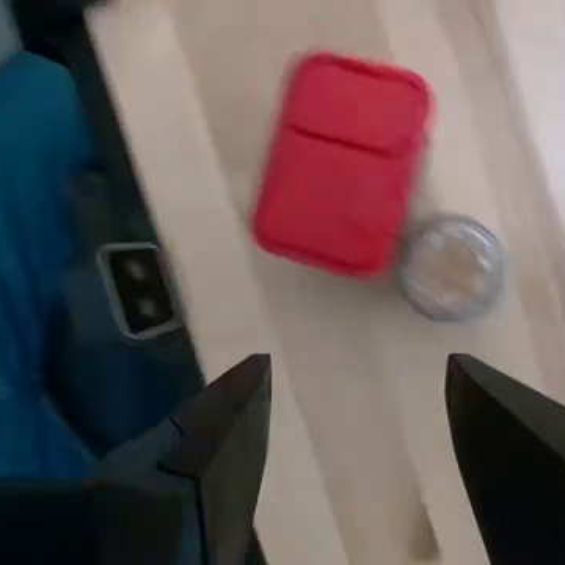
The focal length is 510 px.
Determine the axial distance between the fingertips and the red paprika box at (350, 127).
2.7 in from the fingertips.
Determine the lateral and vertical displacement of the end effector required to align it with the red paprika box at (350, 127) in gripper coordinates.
The gripper should go 0.1 in right and 1.8 in up.
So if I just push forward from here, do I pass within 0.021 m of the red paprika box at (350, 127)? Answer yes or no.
no
